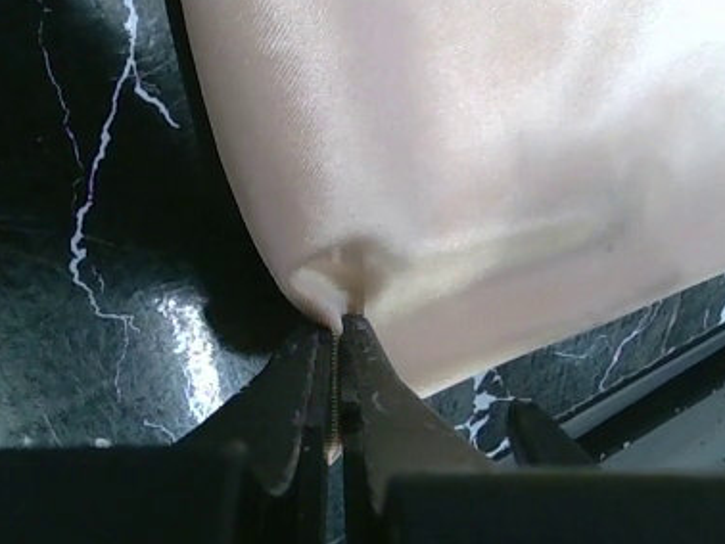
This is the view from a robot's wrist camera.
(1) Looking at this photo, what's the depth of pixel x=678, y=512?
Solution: 3.4 cm
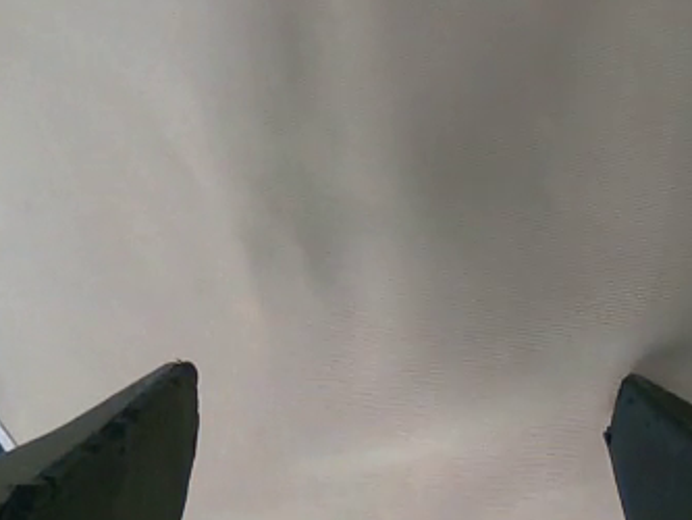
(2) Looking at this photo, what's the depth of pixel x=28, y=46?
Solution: 17.3 cm
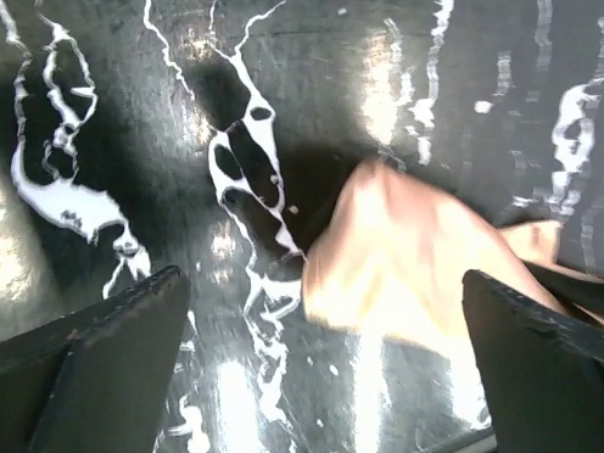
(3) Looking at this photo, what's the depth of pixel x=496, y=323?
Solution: 11.9 cm
